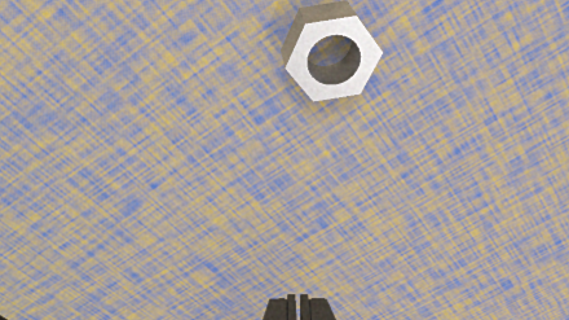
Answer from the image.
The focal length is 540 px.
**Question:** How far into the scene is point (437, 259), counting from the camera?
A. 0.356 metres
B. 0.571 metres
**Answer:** A

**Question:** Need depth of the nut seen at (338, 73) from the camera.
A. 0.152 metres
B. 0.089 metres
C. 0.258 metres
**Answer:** C

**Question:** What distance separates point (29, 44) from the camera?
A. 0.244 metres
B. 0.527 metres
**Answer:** A

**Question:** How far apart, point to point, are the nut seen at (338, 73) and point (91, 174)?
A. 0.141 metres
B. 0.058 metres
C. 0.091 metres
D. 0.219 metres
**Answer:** A

